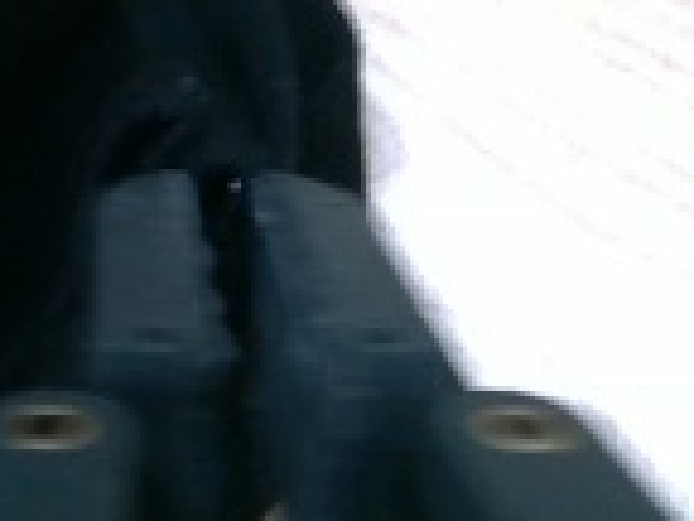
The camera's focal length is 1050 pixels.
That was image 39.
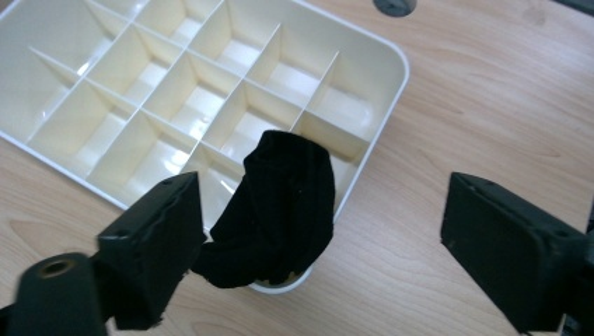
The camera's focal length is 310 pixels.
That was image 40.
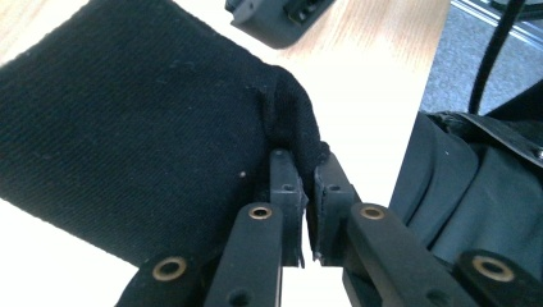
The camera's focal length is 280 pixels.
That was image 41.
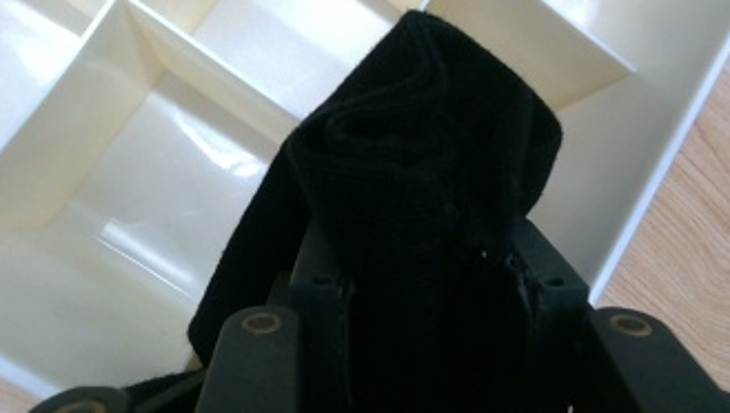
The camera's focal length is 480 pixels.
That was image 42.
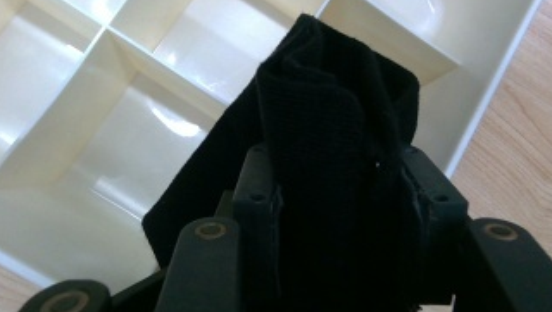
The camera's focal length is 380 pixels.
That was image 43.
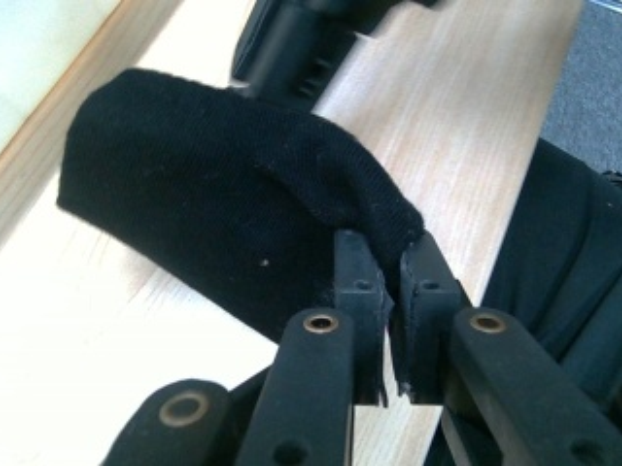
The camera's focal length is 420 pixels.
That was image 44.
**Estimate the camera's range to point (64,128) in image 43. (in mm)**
141 mm

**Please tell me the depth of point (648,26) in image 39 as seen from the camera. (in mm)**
148 mm

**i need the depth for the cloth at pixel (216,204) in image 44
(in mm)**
93 mm

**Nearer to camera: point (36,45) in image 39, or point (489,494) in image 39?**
point (489,494) in image 39

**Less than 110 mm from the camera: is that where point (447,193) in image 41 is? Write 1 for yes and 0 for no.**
0

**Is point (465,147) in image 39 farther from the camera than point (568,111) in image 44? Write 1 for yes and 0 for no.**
0

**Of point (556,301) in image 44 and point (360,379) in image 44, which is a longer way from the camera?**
point (556,301) in image 44

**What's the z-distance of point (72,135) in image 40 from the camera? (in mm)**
261 mm

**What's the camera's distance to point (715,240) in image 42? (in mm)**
187 mm

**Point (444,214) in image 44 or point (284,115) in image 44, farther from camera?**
point (444,214) in image 44

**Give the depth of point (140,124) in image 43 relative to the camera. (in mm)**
172 mm

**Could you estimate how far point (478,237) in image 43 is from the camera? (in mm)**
64 mm

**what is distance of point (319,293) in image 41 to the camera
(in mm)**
117 mm

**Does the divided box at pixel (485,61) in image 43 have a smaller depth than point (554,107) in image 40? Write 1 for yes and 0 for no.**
1

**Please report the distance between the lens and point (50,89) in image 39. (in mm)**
96 mm

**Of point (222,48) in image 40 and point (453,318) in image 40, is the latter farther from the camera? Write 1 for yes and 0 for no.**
0

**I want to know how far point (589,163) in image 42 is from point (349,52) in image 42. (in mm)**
85 mm

